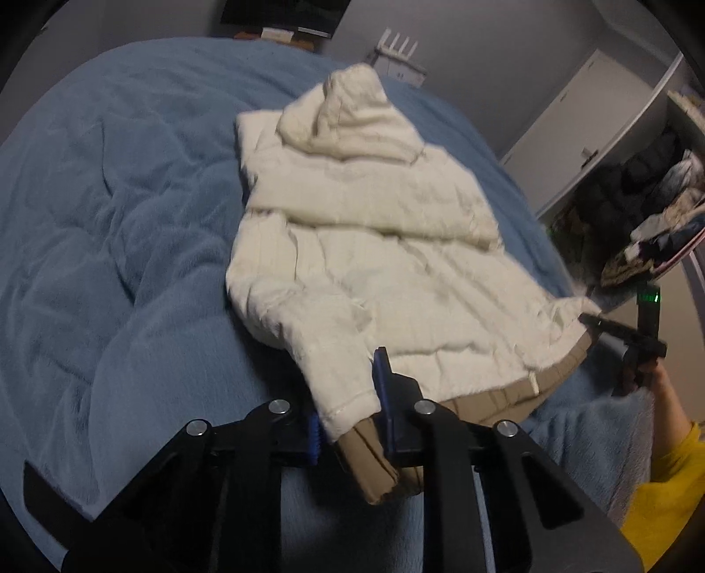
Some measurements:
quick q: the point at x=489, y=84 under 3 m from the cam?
yes
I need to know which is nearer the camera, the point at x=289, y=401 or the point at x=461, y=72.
the point at x=289, y=401
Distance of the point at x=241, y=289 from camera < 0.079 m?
no
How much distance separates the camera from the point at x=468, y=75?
around 1.5 m
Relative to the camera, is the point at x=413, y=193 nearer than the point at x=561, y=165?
yes
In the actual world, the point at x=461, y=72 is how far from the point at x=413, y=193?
around 2.0 m
